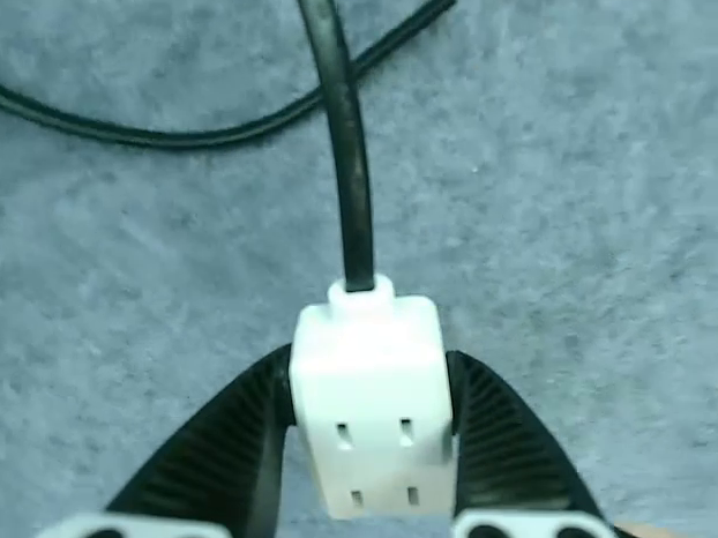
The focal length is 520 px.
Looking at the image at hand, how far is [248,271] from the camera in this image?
15.1 centimetres

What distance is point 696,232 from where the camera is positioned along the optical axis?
14.5cm

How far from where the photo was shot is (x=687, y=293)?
0.154 metres

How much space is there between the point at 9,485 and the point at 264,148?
6.42 inches

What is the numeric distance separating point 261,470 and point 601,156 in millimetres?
112

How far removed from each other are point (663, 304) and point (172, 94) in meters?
0.150

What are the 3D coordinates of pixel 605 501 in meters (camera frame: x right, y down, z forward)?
(0.094, 0.089, 0.198)

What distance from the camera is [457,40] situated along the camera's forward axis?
0.408 feet

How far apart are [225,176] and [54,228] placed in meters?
0.051

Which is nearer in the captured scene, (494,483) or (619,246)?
(494,483)

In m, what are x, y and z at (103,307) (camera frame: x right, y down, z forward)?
(-0.076, 0.011, 0.158)

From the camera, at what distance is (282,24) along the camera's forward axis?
12.3cm

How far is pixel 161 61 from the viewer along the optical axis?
0.127 metres

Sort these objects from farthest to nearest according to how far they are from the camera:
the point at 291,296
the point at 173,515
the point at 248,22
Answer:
the point at 291,296, the point at 248,22, the point at 173,515

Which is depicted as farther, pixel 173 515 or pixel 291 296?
pixel 291 296

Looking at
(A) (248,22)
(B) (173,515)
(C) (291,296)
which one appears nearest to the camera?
(B) (173,515)

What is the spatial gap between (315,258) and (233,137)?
0.128ft

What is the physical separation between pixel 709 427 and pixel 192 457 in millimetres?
179

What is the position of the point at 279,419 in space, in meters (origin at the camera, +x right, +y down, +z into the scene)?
(-0.015, 0.030, 0.103)

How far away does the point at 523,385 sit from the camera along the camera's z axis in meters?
0.171

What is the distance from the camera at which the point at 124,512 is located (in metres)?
0.077

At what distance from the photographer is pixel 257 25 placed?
123 millimetres
